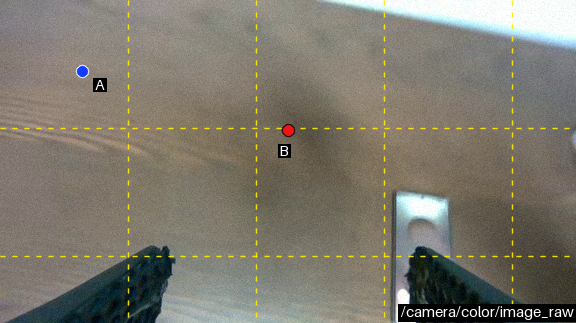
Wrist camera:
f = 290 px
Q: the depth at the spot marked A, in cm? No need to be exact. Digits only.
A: 41
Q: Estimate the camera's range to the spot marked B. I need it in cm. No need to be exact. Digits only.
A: 43
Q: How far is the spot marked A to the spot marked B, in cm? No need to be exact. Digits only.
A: 30
